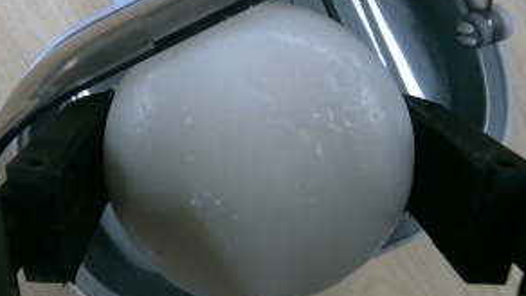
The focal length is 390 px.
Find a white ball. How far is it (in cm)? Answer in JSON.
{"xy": [260, 130], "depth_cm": 7.2}
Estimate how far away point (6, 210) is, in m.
0.067
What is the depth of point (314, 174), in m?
0.073
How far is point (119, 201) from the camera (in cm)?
7.9
